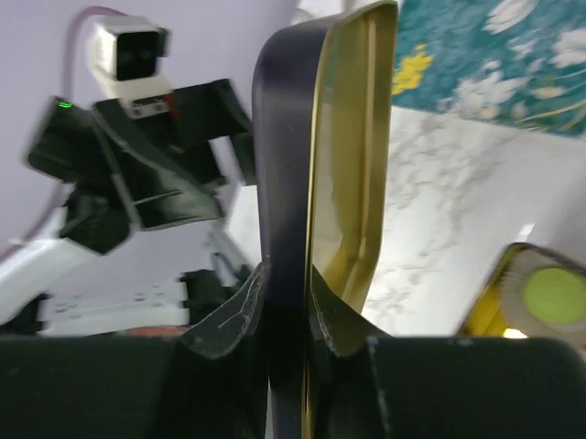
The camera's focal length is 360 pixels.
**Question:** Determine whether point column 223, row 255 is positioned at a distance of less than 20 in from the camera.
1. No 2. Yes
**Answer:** 1. No

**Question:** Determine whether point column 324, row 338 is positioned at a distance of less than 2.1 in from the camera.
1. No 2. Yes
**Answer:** 1. No

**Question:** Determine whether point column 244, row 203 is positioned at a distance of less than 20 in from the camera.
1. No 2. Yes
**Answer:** 1. No

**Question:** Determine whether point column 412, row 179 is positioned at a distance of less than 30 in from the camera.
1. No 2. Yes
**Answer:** 2. Yes

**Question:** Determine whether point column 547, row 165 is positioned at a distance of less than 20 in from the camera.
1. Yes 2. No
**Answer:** 1. Yes

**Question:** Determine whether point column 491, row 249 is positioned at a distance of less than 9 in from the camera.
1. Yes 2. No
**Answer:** 2. No

